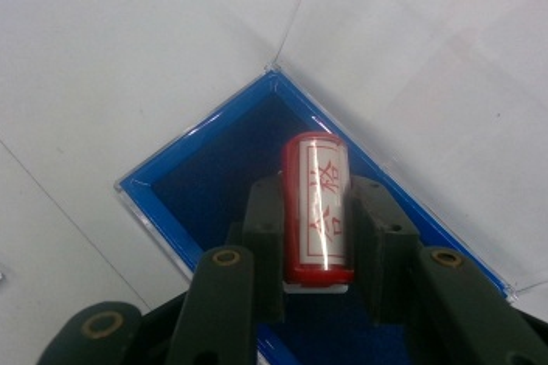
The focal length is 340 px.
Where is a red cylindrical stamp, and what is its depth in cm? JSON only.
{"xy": [315, 166], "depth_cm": 9.6}
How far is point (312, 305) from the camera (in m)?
0.122
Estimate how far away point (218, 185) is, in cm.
13.4
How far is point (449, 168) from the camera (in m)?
0.159
